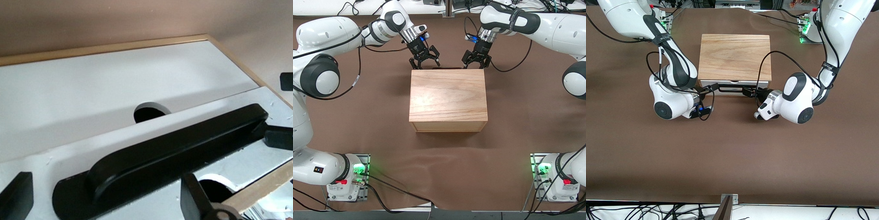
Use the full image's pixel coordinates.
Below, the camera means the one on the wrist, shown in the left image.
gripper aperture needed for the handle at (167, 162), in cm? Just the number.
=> 3.6
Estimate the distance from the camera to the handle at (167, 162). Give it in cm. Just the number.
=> 18.0
